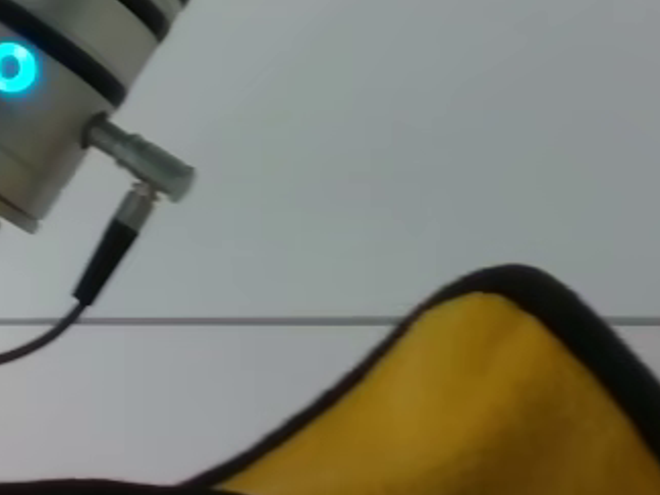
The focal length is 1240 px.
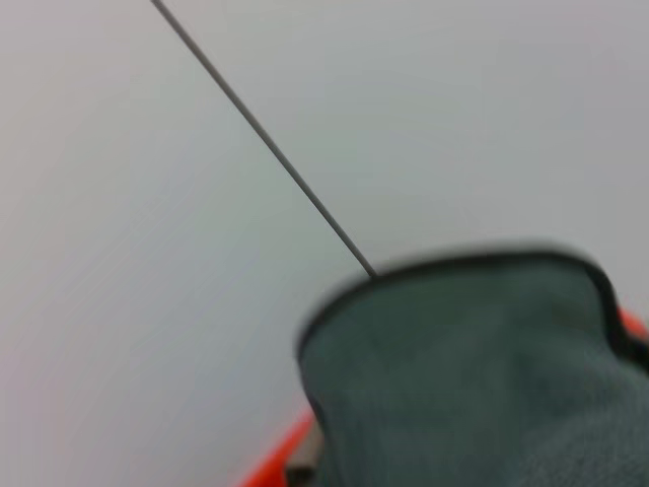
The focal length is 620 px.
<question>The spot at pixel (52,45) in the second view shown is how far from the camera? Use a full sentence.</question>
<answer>The camera is separated from the spot at pixel (52,45) in the second view shown by 28.6 cm.</answer>
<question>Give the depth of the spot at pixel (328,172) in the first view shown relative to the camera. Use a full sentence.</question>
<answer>In camera coordinates, the spot at pixel (328,172) in the first view shown has a depth of 71.5 cm.</answer>
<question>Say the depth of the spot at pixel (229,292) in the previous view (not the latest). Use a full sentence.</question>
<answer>The camera sees the spot at pixel (229,292) in the previous view (not the latest) at a depth of 68.3 cm.</answer>
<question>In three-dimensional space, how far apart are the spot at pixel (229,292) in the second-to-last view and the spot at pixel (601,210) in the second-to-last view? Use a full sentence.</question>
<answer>The direct distance between the spot at pixel (229,292) in the second-to-last view and the spot at pixel (601,210) in the second-to-last view works out to 20.0 cm.</answer>
